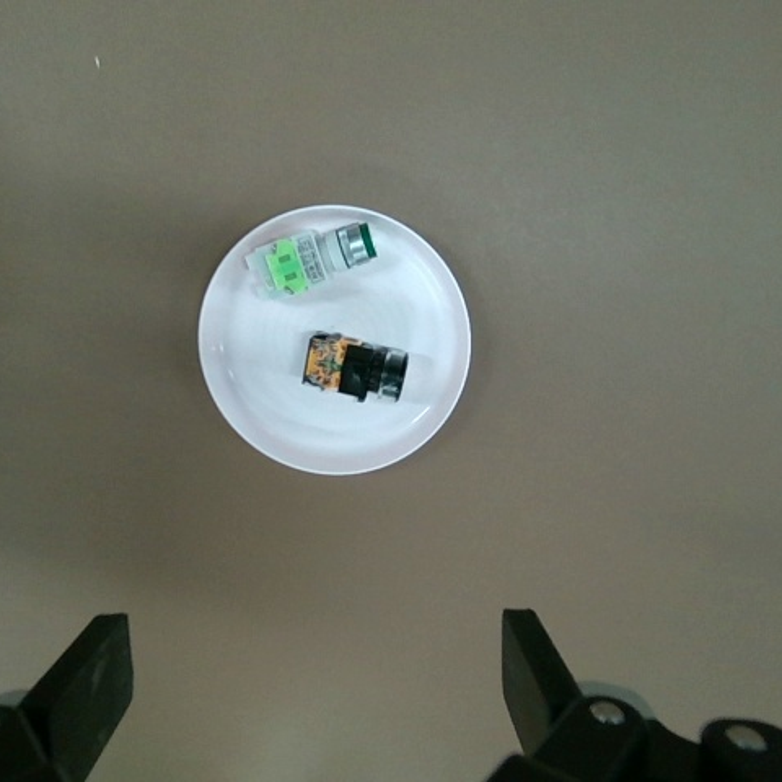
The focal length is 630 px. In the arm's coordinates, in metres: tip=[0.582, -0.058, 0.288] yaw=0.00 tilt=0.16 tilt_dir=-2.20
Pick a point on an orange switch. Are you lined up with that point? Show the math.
Orange switch: pixel (354, 367)
Spot straight below the gripper: (373, 388)
Offset right in the image ≈ -0.013 m
Offset up in the image ≈ 0.014 m
Image right, in the arm's axes = (cos(yaw), sin(yaw)) = (cos(0.00), sin(0.00)) = (1.000, 0.000)
Image up, in the arm's axes = (-sin(yaw), cos(yaw)) = (0.000, 1.000)
Move = offset right · image right + offset up · image up = -0.013 · (1.000, 0.000) + 0.014 · (0.000, 1.000) = (-0.013, 0.014) m
Goal = tip + move = (0.582, -0.058) + (-0.013, 0.014) = (0.569, -0.044) m
Distance to move = √((-0.013)² + 0.014²) = 0.019 m
Lined up (within 0.02 m)? 0.019 < 0.02, so yes
